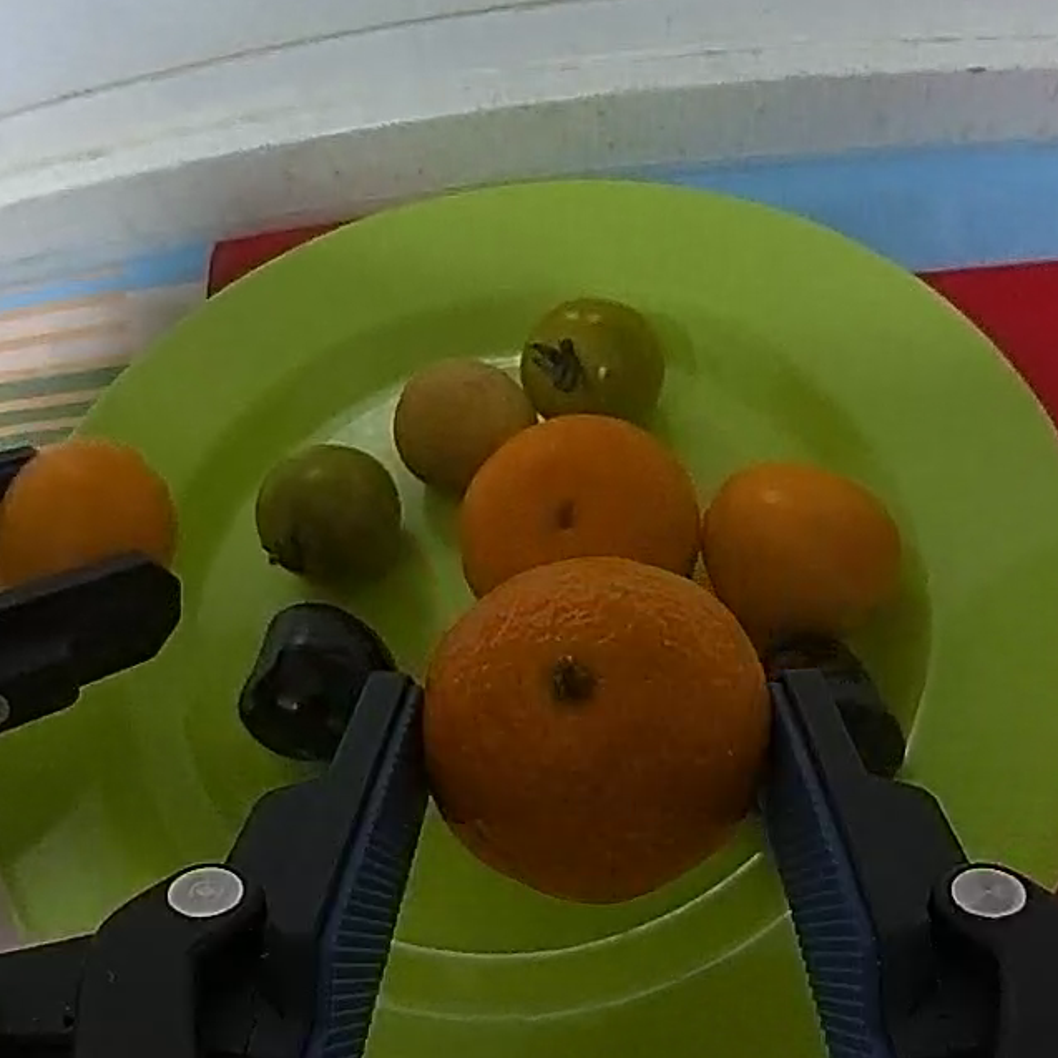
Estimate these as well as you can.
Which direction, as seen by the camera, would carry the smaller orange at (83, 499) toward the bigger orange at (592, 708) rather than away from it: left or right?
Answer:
Right.
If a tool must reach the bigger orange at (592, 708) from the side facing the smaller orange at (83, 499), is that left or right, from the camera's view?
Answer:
Left.
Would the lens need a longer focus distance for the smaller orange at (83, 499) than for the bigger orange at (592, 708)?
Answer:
Yes.
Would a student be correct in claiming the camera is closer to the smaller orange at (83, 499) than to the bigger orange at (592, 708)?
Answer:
No.
